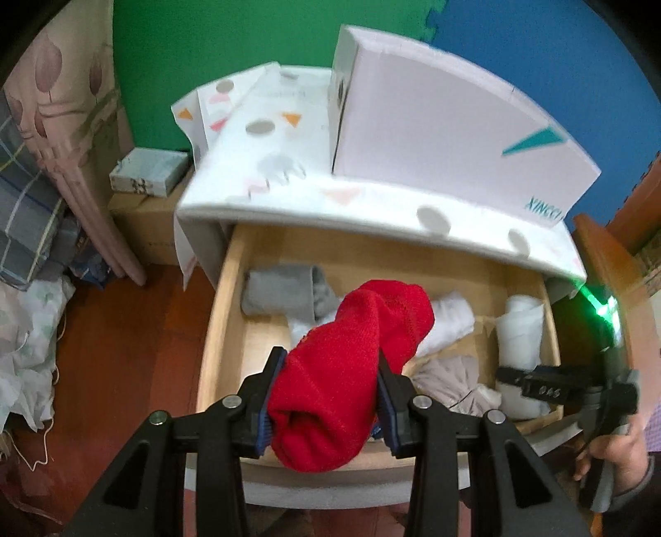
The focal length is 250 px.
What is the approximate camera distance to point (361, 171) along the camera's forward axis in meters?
0.20

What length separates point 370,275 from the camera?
0.34 meters

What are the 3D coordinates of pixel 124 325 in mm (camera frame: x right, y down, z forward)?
(-570, 117, 547)

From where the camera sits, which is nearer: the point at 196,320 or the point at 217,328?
the point at 217,328

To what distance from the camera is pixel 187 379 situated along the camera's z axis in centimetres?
52.1

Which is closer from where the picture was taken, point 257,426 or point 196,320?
point 257,426

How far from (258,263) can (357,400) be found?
261mm

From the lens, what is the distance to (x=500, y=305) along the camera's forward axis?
343 mm

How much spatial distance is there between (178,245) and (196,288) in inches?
17.12

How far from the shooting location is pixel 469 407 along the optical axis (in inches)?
8.73

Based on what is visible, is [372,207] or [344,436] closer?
[344,436]

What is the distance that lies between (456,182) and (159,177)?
22.84 inches

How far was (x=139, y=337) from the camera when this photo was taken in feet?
1.78

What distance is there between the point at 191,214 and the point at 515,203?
0.32 m

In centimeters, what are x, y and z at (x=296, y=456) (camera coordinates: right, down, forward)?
(-1.2, 7.0, 8.6)

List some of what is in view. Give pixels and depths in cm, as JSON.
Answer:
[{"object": "red roll", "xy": [351, 367], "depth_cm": 9.2}, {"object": "open wooden drawer", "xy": [215, 330], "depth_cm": 20.1}]

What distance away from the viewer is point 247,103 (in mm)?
254

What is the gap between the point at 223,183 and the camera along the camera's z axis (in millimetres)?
187
